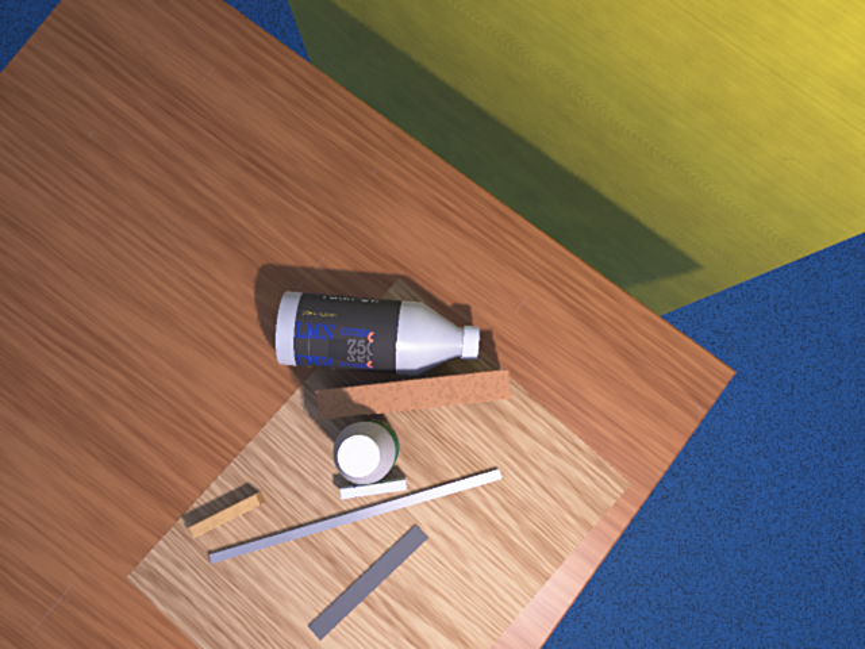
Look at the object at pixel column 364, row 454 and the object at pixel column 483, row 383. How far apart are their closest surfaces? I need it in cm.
0.5cm
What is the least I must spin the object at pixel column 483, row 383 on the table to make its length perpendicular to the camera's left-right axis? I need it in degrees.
87 deg
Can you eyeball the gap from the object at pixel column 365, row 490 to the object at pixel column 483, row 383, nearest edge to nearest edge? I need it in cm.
5.9cm
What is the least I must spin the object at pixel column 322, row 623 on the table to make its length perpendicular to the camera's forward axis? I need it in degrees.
43 deg
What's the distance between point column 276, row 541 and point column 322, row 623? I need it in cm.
8.3cm
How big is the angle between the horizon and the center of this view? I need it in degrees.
84 deg
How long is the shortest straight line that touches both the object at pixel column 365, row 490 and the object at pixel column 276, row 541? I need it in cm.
0.8cm
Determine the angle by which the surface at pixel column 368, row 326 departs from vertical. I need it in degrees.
82 deg
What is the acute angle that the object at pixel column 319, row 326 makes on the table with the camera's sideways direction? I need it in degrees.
5 deg
